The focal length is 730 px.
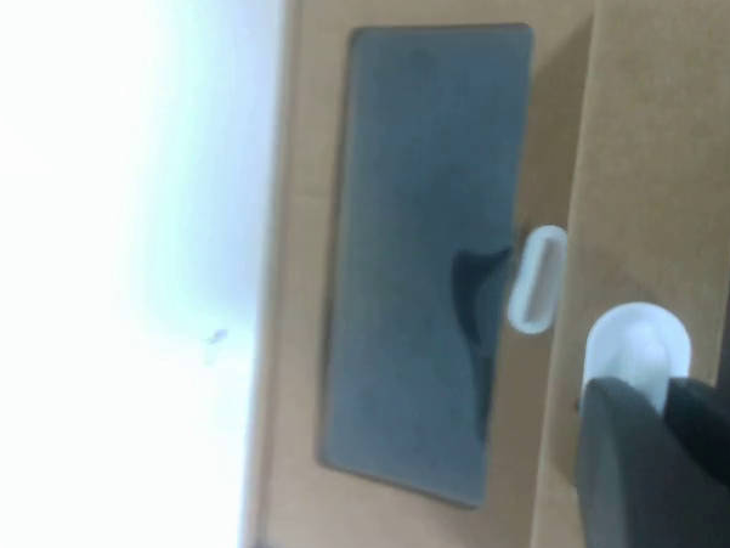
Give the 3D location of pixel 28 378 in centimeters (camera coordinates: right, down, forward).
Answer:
(-10.2, 3.2, 22.3)

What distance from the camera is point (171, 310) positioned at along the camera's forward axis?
27.2 centimetres

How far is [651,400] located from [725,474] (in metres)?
0.019

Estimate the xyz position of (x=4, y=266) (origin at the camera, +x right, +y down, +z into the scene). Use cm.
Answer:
(-10.4, -0.2, 21.3)

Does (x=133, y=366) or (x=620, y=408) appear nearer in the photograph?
(x=620, y=408)

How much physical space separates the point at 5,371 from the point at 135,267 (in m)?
0.056

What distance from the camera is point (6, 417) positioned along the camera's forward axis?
8.59 inches

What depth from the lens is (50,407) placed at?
0.757 ft

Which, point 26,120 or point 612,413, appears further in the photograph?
point 26,120

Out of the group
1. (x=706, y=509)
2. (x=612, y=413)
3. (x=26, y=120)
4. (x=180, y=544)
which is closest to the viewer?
(x=706, y=509)

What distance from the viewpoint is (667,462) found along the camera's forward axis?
82 millimetres

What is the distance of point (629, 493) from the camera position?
0.075 metres

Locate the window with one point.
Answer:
(428, 258)

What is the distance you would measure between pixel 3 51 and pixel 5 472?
4.80 inches

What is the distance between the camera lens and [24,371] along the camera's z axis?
0.222 meters

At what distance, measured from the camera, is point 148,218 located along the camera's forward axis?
258mm

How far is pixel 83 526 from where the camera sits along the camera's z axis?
24.6 cm

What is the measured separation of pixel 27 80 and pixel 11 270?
0.180ft

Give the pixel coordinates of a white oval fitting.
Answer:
[537,280]
